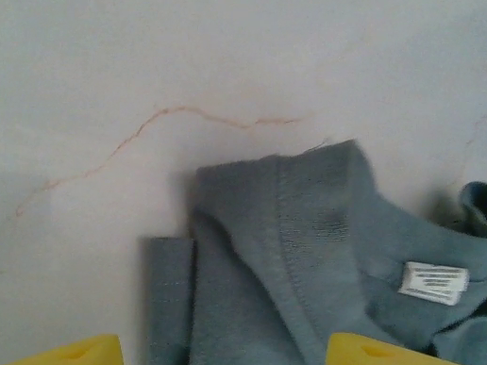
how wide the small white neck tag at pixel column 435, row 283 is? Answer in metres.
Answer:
0.017 metres
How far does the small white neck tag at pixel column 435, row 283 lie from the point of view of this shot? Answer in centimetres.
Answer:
16.7 centimetres
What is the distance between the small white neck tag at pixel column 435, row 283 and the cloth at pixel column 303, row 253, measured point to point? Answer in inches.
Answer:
3.2 inches
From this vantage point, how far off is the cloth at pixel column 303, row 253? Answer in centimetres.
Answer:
13.0 centimetres
